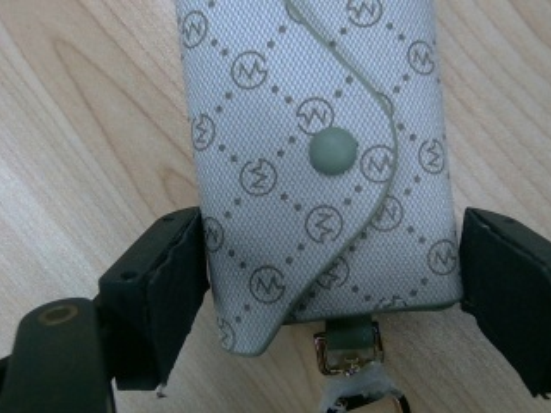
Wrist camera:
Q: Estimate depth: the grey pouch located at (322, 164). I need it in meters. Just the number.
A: 0.08
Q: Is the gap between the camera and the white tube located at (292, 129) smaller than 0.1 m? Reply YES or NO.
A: Can't see any white tube.
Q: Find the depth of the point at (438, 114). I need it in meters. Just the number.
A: 0.08
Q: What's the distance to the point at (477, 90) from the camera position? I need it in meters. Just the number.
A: 0.11
